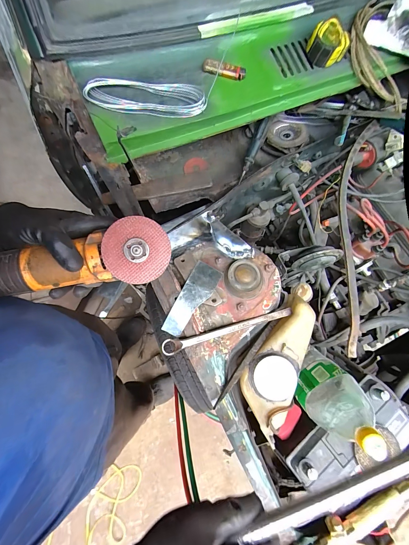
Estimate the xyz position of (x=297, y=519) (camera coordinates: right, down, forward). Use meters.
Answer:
(0.094, 0.252, 0.258)

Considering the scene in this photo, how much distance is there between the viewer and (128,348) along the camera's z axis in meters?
1.25

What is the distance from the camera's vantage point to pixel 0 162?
62.39 inches

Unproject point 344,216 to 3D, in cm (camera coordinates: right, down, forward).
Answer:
(27.7, -11.1, 50.2)

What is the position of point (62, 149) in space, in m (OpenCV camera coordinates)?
(-0.364, -0.315, 0.647)

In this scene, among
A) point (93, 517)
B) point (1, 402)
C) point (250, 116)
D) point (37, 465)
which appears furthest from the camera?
point (93, 517)

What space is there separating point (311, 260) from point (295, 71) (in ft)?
1.22

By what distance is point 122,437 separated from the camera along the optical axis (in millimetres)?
550

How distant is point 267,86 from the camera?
481mm

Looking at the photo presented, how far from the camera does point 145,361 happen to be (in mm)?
1296

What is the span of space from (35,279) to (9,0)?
0.52 meters

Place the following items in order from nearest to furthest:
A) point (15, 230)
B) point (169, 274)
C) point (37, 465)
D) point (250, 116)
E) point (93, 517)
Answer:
point (37, 465) < point (15, 230) < point (169, 274) < point (250, 116) < point (93, 517)

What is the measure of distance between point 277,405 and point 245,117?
536 millimetres

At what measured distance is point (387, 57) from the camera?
516mm

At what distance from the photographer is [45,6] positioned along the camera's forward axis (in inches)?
16.55

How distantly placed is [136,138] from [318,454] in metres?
0.65

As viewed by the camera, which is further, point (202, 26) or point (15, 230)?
point (202, 26)

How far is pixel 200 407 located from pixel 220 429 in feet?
1.79

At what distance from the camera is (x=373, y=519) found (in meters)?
0.41

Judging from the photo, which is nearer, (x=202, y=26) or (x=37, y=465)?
(x=37, y=465)

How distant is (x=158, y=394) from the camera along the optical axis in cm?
121.4

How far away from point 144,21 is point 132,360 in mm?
1269

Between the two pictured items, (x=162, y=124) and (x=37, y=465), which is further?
(x=162, y=124)
